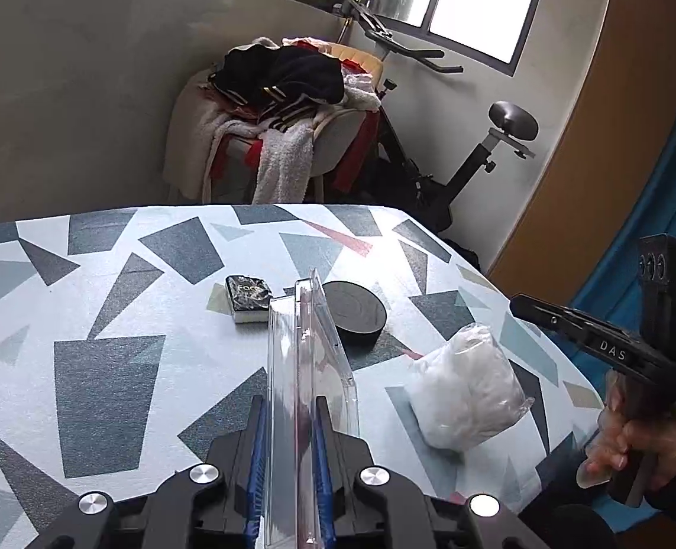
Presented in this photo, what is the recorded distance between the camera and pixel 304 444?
103 mm

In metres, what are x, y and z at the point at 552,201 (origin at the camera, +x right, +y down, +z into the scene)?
(0.644, -0.228, 0.937)

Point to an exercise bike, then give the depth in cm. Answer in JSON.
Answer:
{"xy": [463, 179], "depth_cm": 135.0}

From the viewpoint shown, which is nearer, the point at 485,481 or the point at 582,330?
the point at 582,330

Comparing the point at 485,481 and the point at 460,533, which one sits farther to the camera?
the point at 485,481

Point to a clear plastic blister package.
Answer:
[313, 344]

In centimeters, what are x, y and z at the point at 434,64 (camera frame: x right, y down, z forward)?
(46.5, -95.9, 142.3)

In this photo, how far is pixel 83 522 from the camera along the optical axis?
0.147 ft

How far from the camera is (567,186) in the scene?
0.895m

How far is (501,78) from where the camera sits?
132.7 cm

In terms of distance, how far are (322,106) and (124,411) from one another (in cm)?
98.7

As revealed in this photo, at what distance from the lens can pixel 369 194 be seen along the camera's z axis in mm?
1621

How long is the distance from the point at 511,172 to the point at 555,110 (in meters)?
0.366

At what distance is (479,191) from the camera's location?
5.056ft

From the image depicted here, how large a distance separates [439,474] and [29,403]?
38.6cm

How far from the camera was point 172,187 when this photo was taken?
4.021 feet

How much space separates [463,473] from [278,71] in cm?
114.9

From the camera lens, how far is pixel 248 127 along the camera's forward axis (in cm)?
104.8

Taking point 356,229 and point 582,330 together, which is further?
point 356,229
